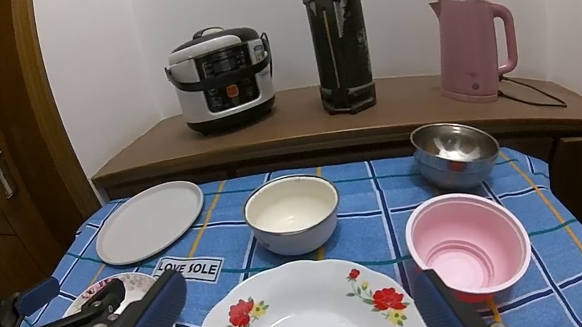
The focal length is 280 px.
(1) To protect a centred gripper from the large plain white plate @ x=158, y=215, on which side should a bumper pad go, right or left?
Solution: left
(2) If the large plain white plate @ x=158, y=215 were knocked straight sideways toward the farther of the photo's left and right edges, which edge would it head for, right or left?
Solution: right
